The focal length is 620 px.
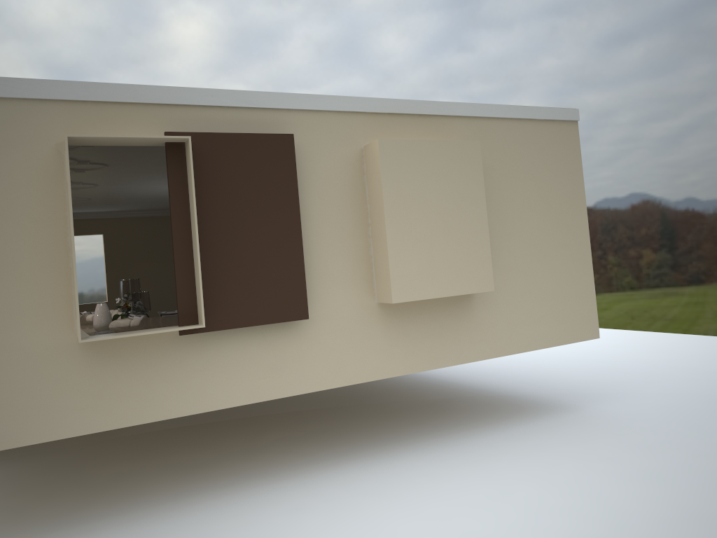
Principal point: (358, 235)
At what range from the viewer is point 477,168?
5547 millimetres

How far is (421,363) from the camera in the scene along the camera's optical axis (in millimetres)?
5460

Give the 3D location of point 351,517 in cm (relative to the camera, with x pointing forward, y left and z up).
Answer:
(422, 5, -192)

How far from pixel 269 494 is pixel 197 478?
88 cm

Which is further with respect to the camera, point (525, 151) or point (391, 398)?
point (391, 398)

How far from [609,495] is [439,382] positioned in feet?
13.9

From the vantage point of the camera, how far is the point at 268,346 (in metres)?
4.84

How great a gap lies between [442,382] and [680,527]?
4.84 m

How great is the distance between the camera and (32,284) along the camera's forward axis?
13.6 feet

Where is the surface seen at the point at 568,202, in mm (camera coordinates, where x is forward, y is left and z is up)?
(6401, -2165, 347)

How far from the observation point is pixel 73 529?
444 centimetres

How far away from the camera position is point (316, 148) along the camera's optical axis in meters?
5.16

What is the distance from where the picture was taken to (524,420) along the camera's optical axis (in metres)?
6.21

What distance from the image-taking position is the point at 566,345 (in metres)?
10.6

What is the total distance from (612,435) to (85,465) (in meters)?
4.94

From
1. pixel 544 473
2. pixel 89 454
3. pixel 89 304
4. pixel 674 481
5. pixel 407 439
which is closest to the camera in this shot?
pixel 674 481

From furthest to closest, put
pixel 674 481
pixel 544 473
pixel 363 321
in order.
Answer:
pixel 363 321 > pixel 544 473 > pixel 674 481

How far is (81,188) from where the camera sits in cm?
896

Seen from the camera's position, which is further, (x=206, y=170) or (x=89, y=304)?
(x=89, y=304)

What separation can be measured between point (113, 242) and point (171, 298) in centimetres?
160

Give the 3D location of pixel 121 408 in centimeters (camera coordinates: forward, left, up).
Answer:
(433, 166, -121)

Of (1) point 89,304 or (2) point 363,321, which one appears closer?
(2) point 363,321

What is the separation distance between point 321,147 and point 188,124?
1102 millimetres
